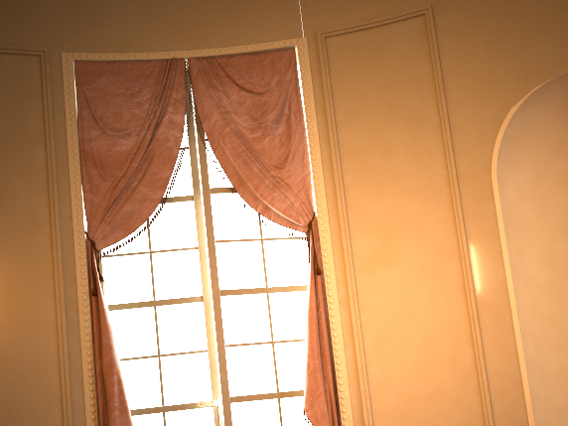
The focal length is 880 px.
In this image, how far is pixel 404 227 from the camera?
496cm

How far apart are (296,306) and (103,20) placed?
2036 mm

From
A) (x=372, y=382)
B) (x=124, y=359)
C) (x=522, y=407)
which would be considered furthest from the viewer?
(x=124, y=359)

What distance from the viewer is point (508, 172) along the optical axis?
4.94 metres

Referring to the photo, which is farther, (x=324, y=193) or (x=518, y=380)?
(x=324, y=193)

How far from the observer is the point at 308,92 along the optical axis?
5327 mm

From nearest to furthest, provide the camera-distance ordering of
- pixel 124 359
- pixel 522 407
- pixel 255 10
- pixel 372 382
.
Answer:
pixel 522 407, pixel 372 382, pixel 124 359, pixel 255 10

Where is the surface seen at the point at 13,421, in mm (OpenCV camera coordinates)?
(-1408, 1089, 4635)

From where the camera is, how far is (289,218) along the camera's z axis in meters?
5.11

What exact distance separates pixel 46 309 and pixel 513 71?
9.42ft

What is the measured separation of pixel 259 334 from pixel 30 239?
1360 millimetres

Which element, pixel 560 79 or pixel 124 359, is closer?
pixel 560 79

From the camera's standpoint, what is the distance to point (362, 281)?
4949mm

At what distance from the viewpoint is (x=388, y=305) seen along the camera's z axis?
487 cm

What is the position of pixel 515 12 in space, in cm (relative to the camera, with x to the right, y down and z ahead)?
(129, -111, 497)

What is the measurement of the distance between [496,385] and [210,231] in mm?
1870

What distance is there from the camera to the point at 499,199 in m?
4.78

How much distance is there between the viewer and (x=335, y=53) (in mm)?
5362

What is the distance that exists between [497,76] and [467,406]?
1839 mm

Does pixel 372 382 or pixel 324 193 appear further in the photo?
pixel 324 193

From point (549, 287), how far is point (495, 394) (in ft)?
2.37

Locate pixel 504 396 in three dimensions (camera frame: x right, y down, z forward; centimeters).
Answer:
(117, 97, 452)

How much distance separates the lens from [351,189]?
511 centimetres
